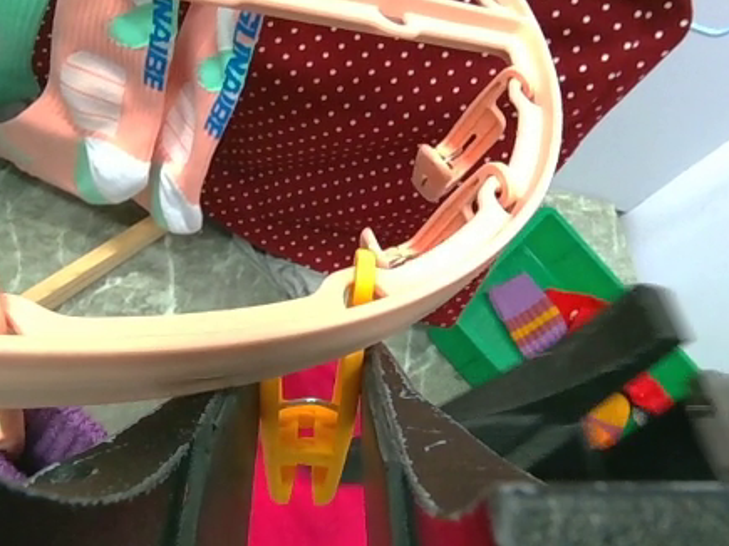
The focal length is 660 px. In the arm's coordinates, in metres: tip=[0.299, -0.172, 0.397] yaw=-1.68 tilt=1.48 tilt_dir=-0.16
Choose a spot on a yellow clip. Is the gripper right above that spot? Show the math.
Yellow clip: pixel (307, 456)
Where the gripper would land: (313, 353)
Error right in the image: about 0.003 m
Error up in the image: about -0.022 m
Image right, in the arm's axes = (cos(yaw), sin(yaw)) = (cos(-1.68), sin(-1.68)) = (-0.109, -0.994)
Image up, in the arm's axes = (-sin(yaw), cos(yaw)) = (0.994, -0.109)
Move = error right * image right + error up * image up = 0.003 * (-0.109, -0.994) + (-0.022) * (0.994, -0.109) = (-0.022, -0.001) m
New position = tip + move = (0.299, -0.172) + (-0.022, -0.001) = (0.277, -0.173) m
Distance to move = sqrt((-0.022)^2 + (-0.001)^2) = 0.022 m
Lined up (within 0.02 m)? 0.022 >= 0.02, so no
